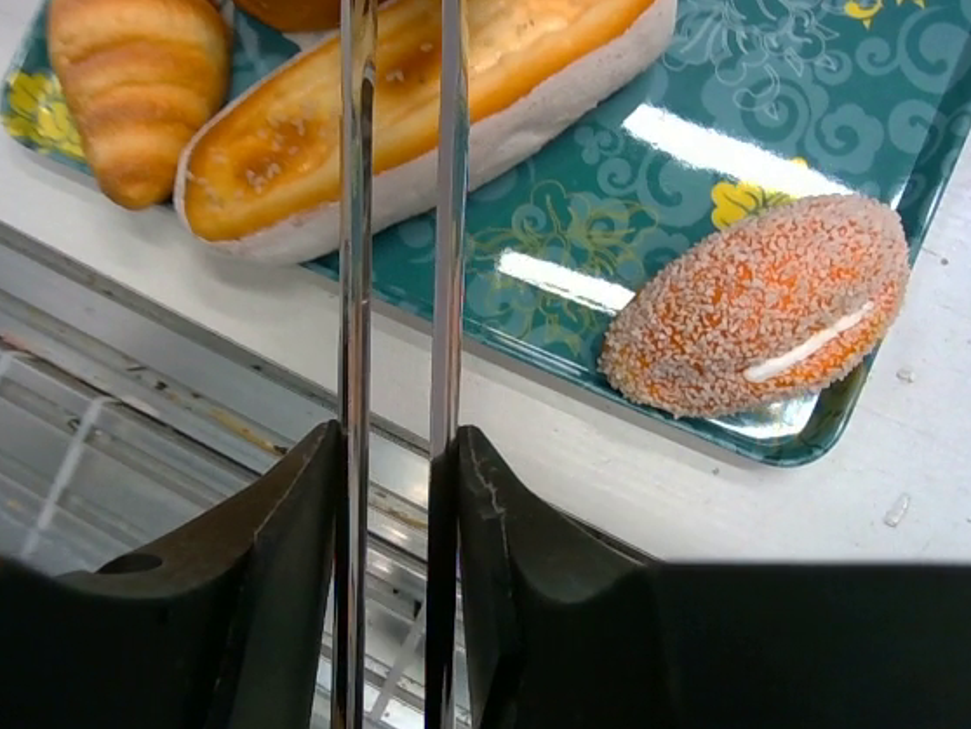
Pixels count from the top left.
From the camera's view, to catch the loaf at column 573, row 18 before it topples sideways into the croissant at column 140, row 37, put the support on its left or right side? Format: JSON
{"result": "left"}
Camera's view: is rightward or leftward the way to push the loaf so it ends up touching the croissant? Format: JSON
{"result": "leftward"}
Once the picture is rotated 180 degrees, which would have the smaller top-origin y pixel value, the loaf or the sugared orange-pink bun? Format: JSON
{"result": "the sugared orange-pink bun"}
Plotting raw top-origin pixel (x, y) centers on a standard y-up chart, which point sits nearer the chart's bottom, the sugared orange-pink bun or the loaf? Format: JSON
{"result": "the loaf"}
